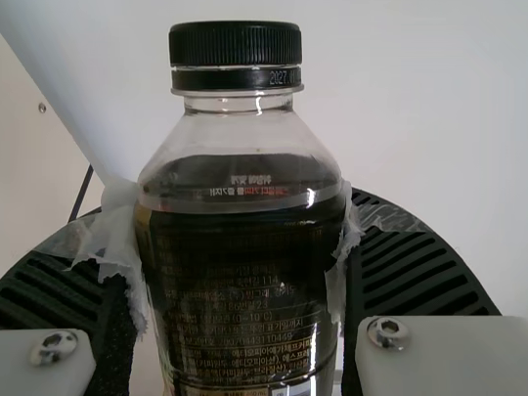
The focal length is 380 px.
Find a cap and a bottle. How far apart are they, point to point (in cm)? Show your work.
Cap: pixel (213, 55), depth: about 9.3 cm
Bottle: pixel (240, 209), depth: about 8.9 cm
Gap in the image plane: about 3.8 cm
Depth gap = 9.3 - 8.9 = 0.4 cm
Straight-line distance = sqrt(gap in the image plane^2 + depth gap^2) = sqrt(3.8^2 + 0.4^2) = 3.8 cm
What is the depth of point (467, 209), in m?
0.73
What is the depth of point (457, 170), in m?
0.67
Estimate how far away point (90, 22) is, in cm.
53.8
